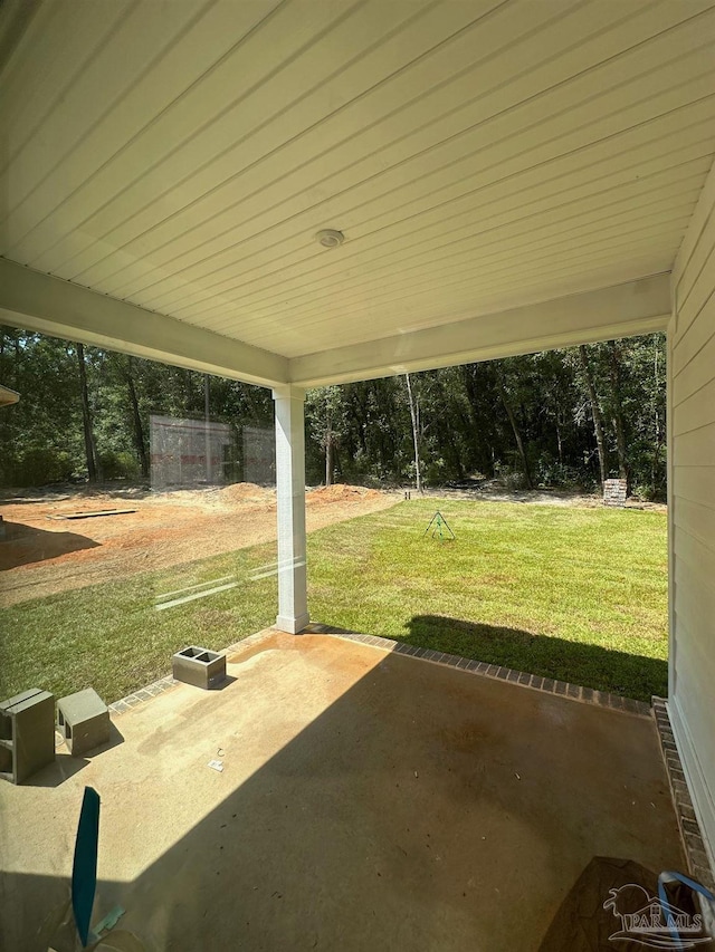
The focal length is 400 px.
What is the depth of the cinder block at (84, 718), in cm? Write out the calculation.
Opposite edges: (73, 693), (96, 750)
Physical size ≈ 27.2 cm
Apparent size = √((96 − 73)² + (750 − 693)²) = 61 px
Distance from the camera = focal length × physical size ÷ apparent size = 400 × 27.2 ÷ 61 = 178.4 cm
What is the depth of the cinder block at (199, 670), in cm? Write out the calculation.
Opposite edges: (171, 667), (226, 667)
Physical size ≈ 33.6 cm
Apparent size = 226 − 171 = 55 px
Distance from the camera = focal length × physical size ÷ apparent size = 400 × 33.6 ÷ 55 = 244.4 cm
